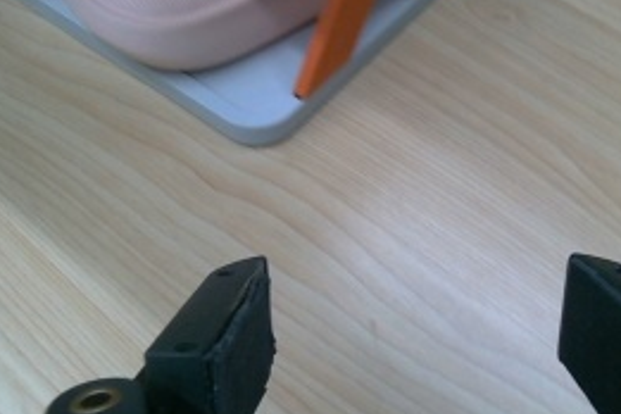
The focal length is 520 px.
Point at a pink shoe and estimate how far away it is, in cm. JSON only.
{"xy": [184, 20], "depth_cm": 22.3}
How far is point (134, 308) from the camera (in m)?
0.207
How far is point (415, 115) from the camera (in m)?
0.262
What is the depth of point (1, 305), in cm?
20.2
